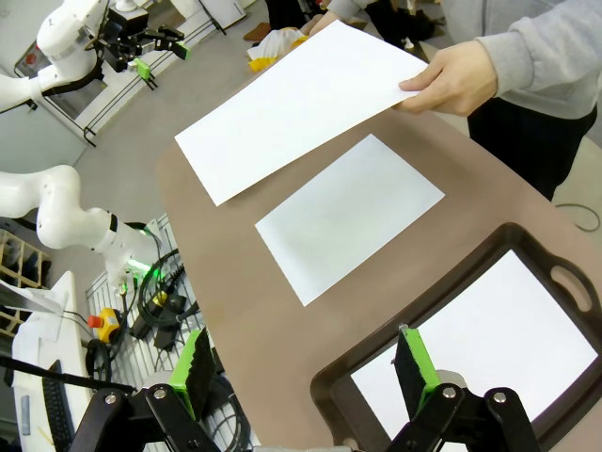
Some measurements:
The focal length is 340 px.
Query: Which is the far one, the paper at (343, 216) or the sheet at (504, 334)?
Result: paper
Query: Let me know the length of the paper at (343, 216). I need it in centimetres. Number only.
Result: 29.5
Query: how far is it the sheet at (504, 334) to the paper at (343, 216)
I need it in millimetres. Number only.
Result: 331
